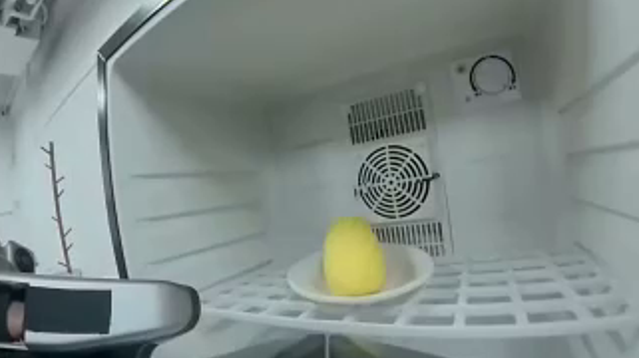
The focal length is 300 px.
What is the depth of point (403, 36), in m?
0.261
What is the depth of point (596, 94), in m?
0.150
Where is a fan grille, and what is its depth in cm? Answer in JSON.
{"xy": [393, 179], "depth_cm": 32.2}
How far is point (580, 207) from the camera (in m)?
0.210
